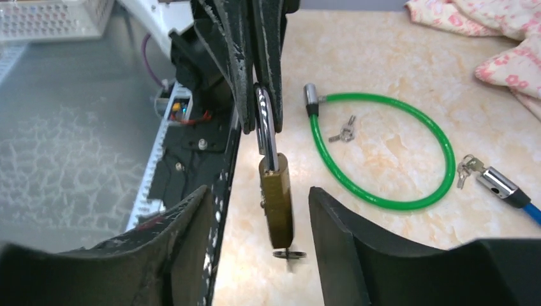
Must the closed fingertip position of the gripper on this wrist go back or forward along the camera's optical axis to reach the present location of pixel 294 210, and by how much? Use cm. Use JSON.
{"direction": "forward", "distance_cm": 23.6}

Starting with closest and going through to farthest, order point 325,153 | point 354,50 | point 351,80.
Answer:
point 325,153 → point 351,80 → point 354,50

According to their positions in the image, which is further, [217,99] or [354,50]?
[354,50]

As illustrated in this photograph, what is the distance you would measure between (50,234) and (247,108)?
419 mm

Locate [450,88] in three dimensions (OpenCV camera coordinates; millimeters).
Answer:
(308, -113, 470)

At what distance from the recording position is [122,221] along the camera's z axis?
0.383 metres

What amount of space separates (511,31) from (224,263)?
0.611 m

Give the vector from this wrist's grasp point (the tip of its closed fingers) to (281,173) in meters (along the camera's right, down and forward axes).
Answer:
(0.008, -0.013, -0.039)

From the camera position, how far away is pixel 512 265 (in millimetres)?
33

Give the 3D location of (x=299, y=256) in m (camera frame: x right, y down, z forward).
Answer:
(0.037, 0.130, 0.353)

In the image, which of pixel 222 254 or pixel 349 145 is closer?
pixel 222 254

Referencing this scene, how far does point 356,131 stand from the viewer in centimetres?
43.9

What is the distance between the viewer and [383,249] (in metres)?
0.068

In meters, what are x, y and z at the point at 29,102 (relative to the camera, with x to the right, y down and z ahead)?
(-0.436, -0.094, 0.493)

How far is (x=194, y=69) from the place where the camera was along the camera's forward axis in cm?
35.7

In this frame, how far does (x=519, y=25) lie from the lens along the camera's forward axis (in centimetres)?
46.8

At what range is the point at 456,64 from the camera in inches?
19.46

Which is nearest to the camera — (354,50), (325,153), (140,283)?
(140,283)

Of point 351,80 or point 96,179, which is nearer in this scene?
point 96,179

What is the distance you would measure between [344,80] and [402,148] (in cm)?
15.8

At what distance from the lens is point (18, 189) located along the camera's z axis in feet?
1.355

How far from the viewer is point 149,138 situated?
1.466 ft

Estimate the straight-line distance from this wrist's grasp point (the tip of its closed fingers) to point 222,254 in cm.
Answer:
24.7

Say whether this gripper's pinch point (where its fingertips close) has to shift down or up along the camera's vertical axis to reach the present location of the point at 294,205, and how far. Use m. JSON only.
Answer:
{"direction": "down", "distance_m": 0.051}

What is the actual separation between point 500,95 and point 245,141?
43.3 cm

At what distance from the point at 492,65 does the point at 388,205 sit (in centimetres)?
30.1

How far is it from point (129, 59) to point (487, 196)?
648 millimetres
